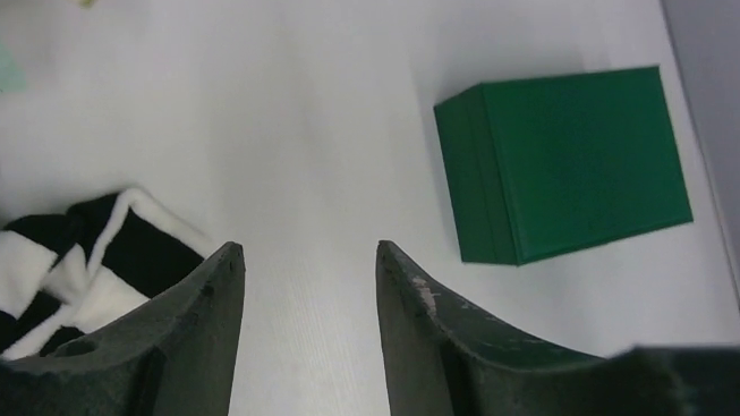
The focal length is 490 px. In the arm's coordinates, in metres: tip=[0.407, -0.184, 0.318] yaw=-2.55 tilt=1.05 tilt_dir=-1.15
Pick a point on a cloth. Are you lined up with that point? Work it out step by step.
Cloth: pixel (22, 286)
Where the gripper would land if lowered straight down: (215, 258)
Error right in the picture ≈ -0.135 m
Error up in the picture ≈ -0.018 m
Picture right, in the arm's axes = (cos(yaw), sin(yaw)) = (cos(-2.55), sin(-2.55)) = (-0.830, -0.558)
Picture up, in the arm's axes = (-sin(yaw), cos(yaw)) = (0.558, -0.830)
Move = error right · picture right + error up · picture up = -0.135 · (-0.830, -0.558) + (-0.018) · (0.558, -0.830) = (0.102, 0.090) m
Target = tip + move = (0.407, -0.184) + (0.102, 0.090) = (0.509, -0.094) m
Distance to move = √(0.102² + 0.090²) = 0.136 m
Lined up (within 0.02 m)? 0.136 ≥ 0.02, so no
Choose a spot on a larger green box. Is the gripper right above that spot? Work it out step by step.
Larger green box: pixel (562, 163)
Where the gripper would land if lowered straight down: (215, 258)
Error right in the picture ≈ 0.313 m
Error up in the picture ≈ 0.085 m
Picture right, in the arm's axes = (cos(yaw), sin(yaw)) = (cos(-2.55), sin(-2.55)) = (-0.830, -0.558)
Picture up, in the arm's axes = (-sin(yaw), cos(yaw)) = (0.558, -0.830)
Move = error right · picture right + error up · picture up = 0.313 · (-0.830, -0.558) + 0.085 · (0.558, -0.830) = (-0.212, -0.245) m
Target = tip + move = (0.407, -0.184) + (-0.212, -0.245) = (0.195, -0.429) m
Distance to move = √((-0.212)² + (-0.245)²) = 0.324 m
Lined up (within 0.02 m)? 0.324 ≥ 0.02, so no
